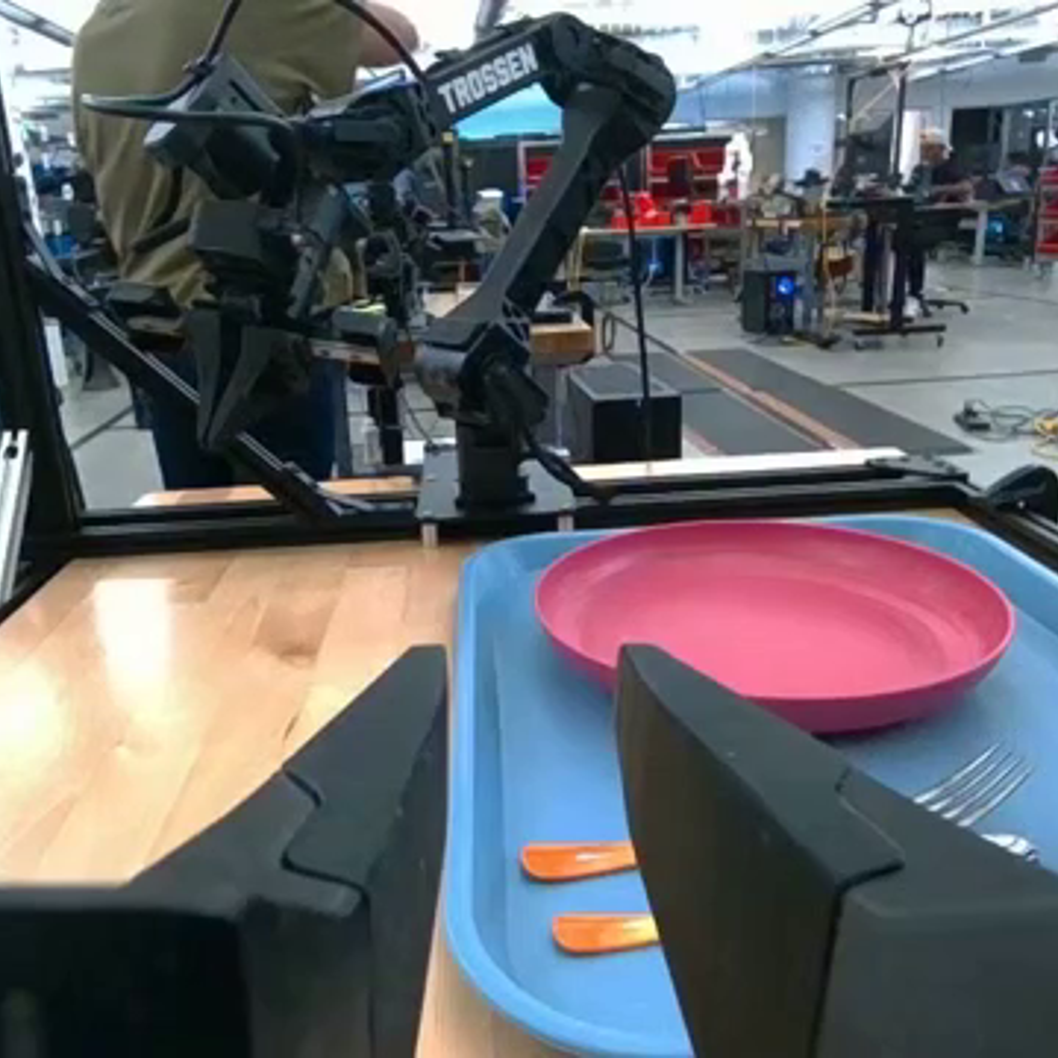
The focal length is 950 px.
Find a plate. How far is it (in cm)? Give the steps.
Location: (841, 621)
Edge pixels: (552, 564), (993, 668)
Apparent size = √((993 - 552)² + (668 - 564)²) = 453 px
True size ≈ 24.2 cm
Depth = focal length · true size / apparent size = 950 · 24.2 / 453 = 50.8 cm
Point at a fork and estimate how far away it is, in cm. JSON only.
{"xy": [559, 862], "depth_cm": 36.0}
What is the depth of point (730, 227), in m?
4.995
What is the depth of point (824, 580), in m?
0.585
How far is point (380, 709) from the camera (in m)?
0.086
